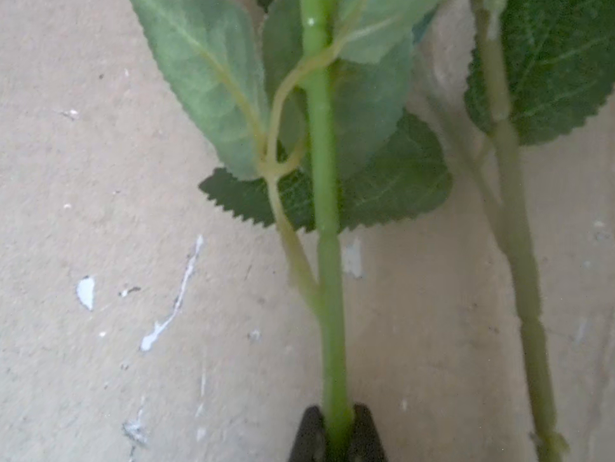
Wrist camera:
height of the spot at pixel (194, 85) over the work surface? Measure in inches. 0.9 inches
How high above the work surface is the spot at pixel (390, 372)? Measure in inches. 0.0 inches
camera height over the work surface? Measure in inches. 4.1 inches
